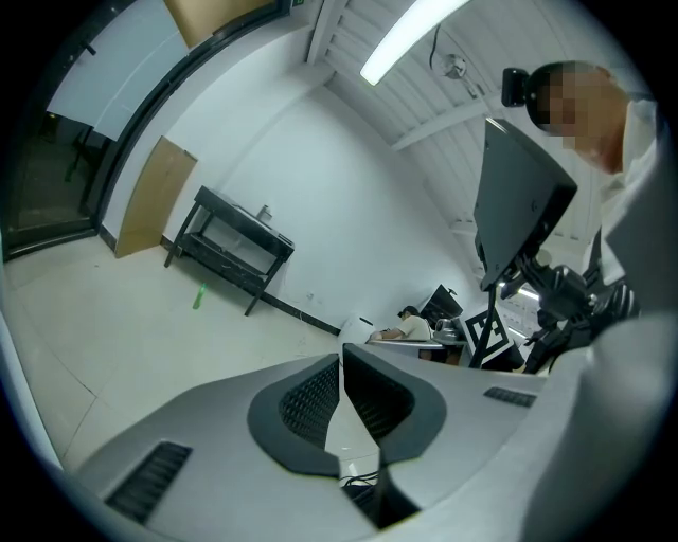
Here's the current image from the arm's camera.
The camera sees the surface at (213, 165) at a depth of 1.15 m.
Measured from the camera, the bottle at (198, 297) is 1.01 m away.
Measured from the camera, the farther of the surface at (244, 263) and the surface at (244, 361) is the surface at (244, 263).
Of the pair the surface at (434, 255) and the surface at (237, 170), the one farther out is the surface at (434, 255).
